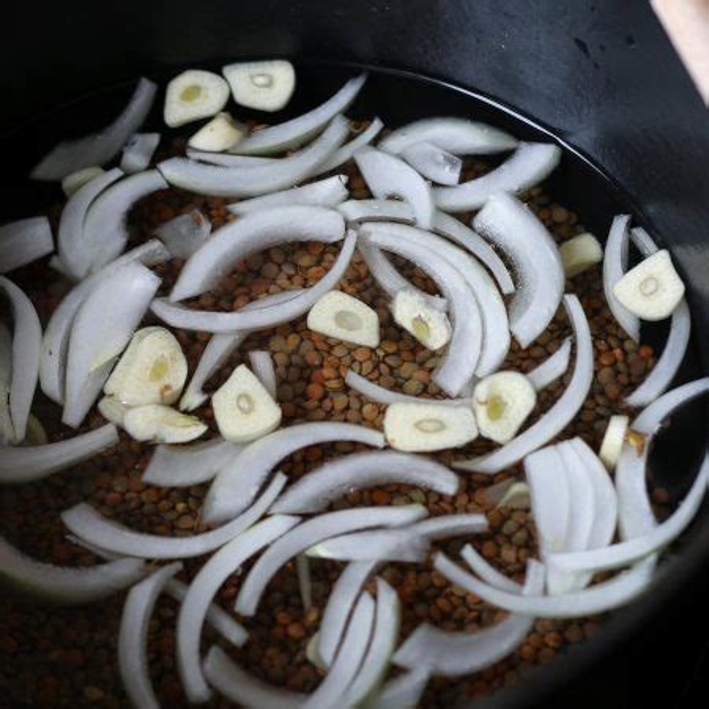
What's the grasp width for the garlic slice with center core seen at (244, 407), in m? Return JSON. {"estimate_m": 0.017}
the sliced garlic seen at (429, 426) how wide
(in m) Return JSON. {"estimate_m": 0.011}
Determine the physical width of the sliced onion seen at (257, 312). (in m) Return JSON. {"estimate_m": 0.007}
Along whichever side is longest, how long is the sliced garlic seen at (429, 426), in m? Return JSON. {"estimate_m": 0.022}
